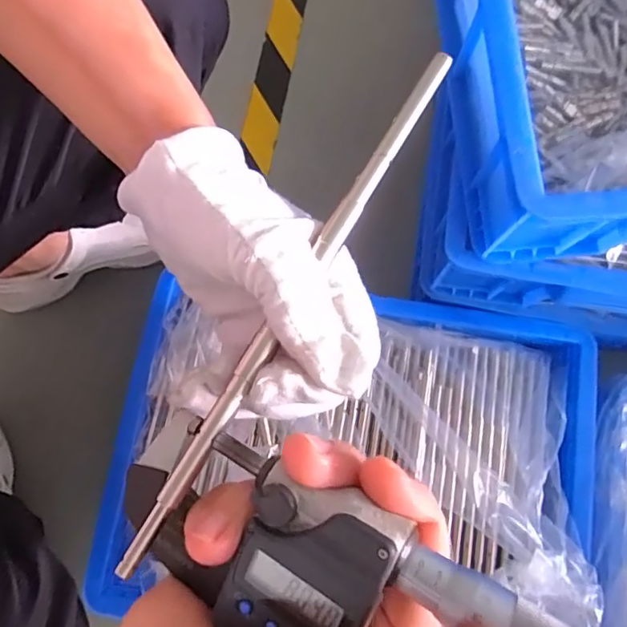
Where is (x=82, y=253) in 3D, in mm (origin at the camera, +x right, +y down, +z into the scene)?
(-230, -59, 523)

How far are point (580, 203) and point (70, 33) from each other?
10.13 inches

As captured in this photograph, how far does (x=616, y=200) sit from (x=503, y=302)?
0.686ft

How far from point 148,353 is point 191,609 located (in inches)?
13.39

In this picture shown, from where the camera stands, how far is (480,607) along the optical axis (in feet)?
0.435

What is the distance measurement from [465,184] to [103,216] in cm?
30.3

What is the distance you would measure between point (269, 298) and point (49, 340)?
24.39 inches

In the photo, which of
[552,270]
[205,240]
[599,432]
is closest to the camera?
[205,240]

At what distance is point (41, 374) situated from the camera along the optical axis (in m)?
0.689

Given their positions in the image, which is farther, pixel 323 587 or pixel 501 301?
pixel 501 301

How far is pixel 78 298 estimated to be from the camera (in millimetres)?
683

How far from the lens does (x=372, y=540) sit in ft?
0.448

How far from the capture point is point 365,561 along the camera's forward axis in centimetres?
13.7

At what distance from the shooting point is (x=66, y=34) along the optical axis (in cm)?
20.9

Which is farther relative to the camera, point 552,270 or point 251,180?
point 552,270

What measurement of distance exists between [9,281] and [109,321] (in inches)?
6.40

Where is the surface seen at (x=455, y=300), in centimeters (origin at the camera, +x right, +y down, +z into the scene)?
(13.1, -1.2, 48.8)

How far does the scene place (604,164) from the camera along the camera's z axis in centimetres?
35.5

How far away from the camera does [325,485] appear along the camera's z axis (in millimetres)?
151

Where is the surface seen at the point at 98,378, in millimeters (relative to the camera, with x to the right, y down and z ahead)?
(-284, 85, 695)

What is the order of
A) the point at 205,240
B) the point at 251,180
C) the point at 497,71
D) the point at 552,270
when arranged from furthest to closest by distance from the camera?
the point at 552,270 → the point at 497,71 → the point at 251,180 → the point at 205,240

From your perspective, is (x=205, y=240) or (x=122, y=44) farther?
(x=122, y=44)

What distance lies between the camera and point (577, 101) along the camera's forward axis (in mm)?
384
